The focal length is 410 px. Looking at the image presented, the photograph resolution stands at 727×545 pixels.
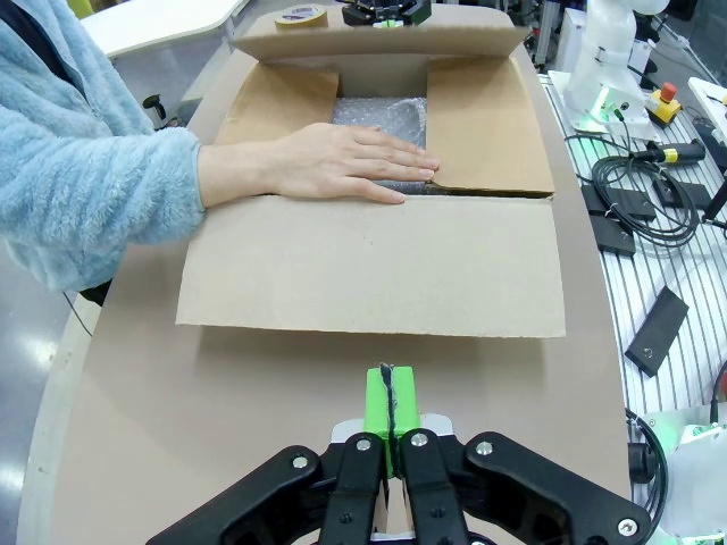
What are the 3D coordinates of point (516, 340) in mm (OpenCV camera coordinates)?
(155, 62, 389)

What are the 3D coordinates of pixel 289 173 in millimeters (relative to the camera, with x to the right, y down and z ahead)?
(-64, -93, 354)

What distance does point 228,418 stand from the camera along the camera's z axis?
1.208ft

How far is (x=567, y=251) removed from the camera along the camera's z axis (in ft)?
1.43

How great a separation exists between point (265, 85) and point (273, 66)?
50 mm

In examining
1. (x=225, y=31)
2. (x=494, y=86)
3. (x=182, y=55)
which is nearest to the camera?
(x=494, y=86)

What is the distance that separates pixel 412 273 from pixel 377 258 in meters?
0.03

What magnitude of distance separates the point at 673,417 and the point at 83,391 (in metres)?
0.76

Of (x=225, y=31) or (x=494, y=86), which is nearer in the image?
(x=494, y=86)

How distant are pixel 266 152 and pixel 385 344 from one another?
8.44 inches

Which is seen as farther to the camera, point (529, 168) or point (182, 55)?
point (182, 55)

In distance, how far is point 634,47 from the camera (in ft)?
4.91

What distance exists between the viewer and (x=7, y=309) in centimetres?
154.8

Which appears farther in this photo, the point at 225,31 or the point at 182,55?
the point at 182,55

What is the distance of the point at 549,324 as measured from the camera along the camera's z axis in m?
0.30

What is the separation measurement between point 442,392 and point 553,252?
16.1 centimetres

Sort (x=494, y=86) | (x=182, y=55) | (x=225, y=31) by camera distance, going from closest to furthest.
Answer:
1. (x=494, y=86)
2. (x=225, y=31)
3. (x=182, y=55)

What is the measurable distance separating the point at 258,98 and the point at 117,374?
1.212 feet

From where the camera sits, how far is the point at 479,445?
100 millimetres

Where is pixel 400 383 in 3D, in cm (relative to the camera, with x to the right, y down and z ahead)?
(1.3, 3.5, 13.3)

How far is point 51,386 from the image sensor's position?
1316mm

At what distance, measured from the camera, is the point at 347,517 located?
0.265ft

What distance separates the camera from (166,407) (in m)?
0.38
